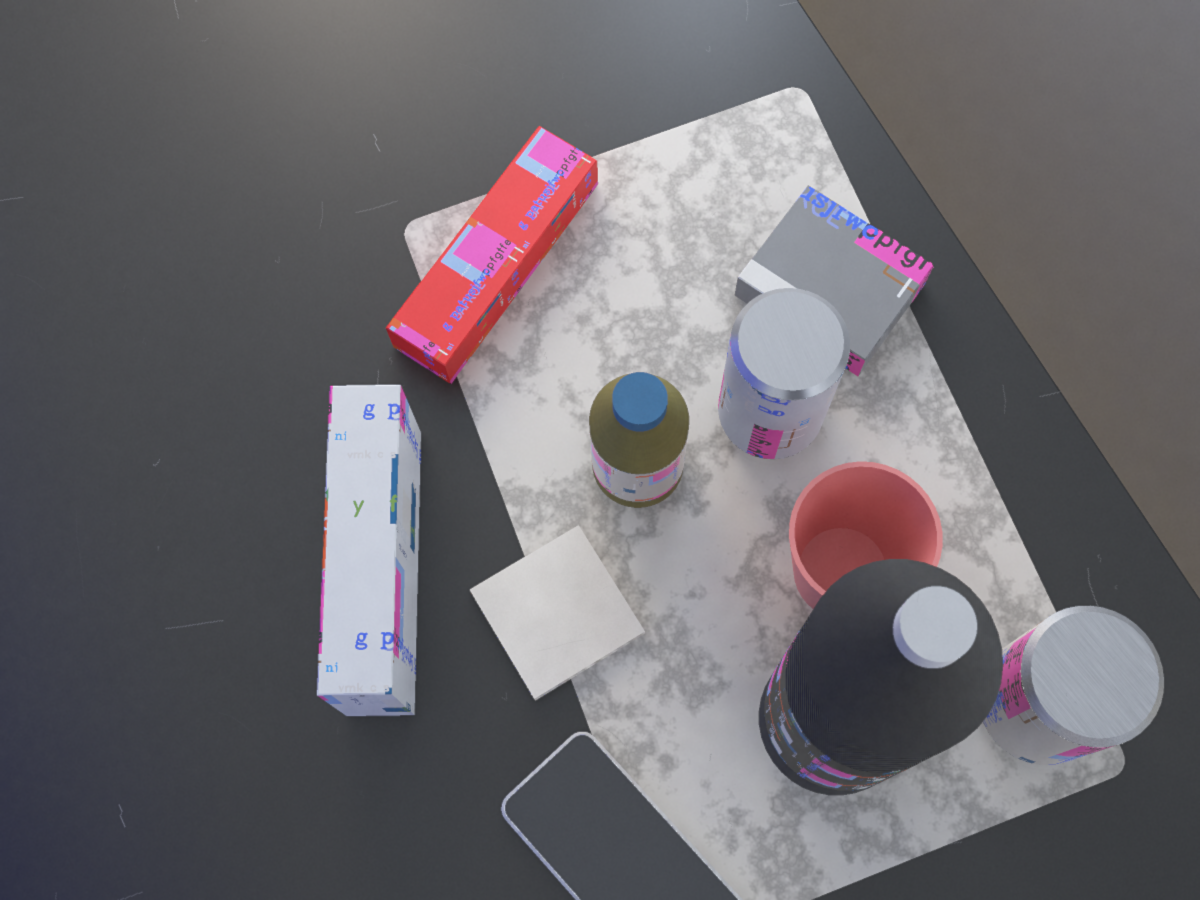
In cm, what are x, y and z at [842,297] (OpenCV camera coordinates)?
(15.0, -9.4, 93.3)

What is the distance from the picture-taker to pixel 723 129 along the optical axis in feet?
3.29

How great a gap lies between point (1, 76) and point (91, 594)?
0.37 m

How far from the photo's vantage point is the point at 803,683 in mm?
676

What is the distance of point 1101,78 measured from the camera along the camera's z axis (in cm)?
131.6

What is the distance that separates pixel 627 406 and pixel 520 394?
0.15 metres

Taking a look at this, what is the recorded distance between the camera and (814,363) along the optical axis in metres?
0.82

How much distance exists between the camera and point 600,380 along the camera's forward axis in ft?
3.12

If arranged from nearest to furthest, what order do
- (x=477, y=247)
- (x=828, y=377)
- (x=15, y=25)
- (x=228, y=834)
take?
(x=828, y=377), (x=228, y=834), (x=477, y=247), (x=15, y=25)

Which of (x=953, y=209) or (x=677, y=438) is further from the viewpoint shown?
(x=953, y=209)

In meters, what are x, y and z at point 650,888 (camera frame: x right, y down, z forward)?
(0.029, 0.248, 0.854)

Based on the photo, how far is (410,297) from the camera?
0.93 metres

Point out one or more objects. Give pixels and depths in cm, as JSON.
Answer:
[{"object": "tile", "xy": [557, 612], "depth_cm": 90.1}, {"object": "can", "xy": [1075, 687], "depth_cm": 78.2}]

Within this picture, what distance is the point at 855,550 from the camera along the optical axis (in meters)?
0.91

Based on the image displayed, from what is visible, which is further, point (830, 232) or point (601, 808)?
point (830, 232)

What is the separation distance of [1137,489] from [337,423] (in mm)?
1076

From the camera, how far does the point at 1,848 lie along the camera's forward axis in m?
0.87

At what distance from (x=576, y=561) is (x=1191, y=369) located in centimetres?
77.1
